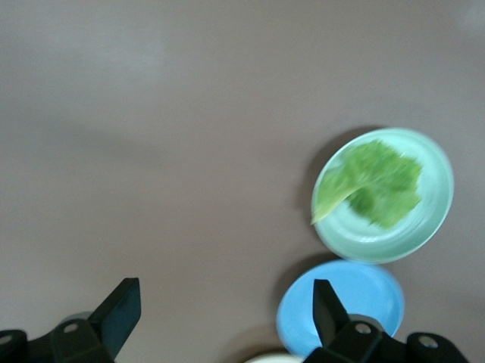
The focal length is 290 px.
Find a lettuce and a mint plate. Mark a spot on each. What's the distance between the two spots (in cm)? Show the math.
Lettuce: pixel (375, 186), depth ≈ 40.8 cm
Mint plate: pixel (433, 223), depth ≈ 43.3 cm
Offset in the image plane ≈ 11.3 cm
Depth offset = 43.3 - 40.8 = 2.5 cm
Total distance = sqrt(offset in the image plane^2 + depth offset^2) = sqrt(11.3^2 + 2.5^2) = 11.6 cm
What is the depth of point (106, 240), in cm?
44.5
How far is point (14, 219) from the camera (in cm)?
43.3
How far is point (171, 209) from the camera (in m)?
0.435
